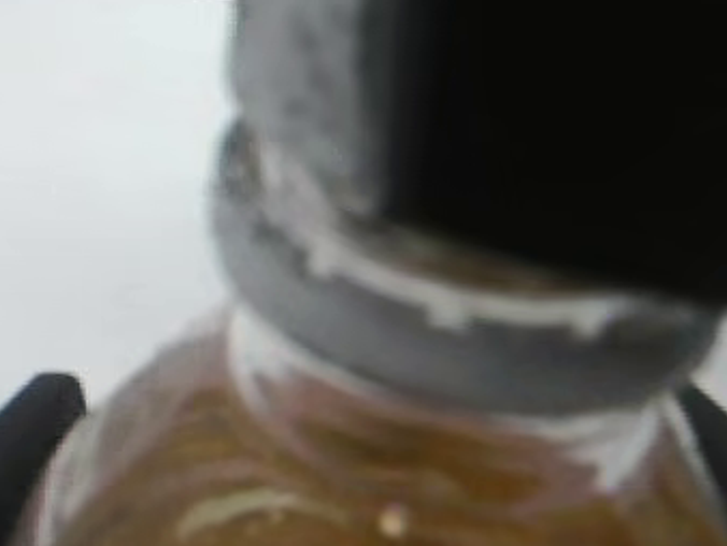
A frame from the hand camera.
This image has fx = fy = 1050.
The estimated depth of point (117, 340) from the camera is 13 in.
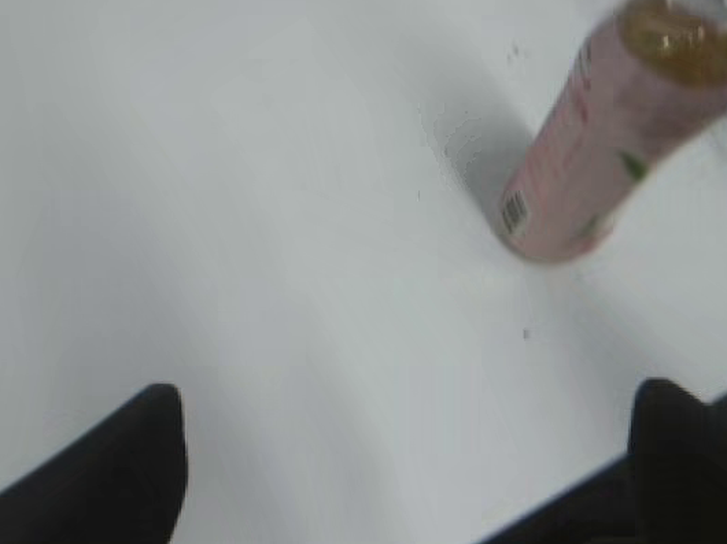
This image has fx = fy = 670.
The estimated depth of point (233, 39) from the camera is 15 in.
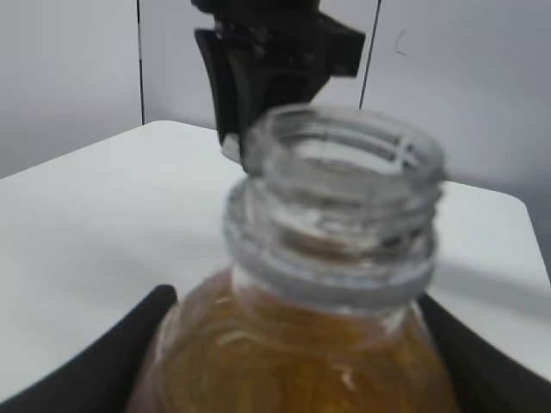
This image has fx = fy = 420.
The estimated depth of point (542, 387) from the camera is 3 in.
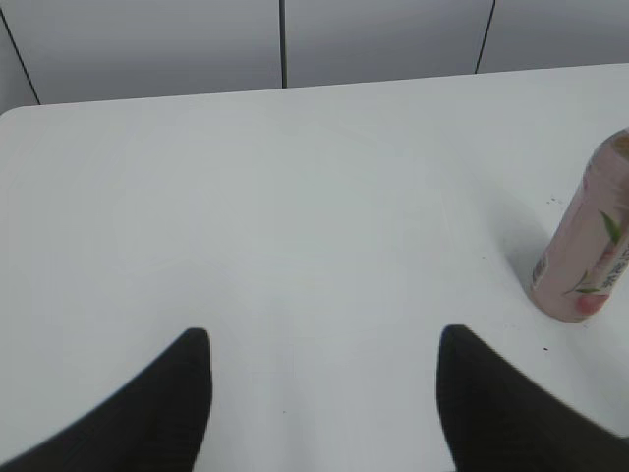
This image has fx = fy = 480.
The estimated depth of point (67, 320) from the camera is 15 in.
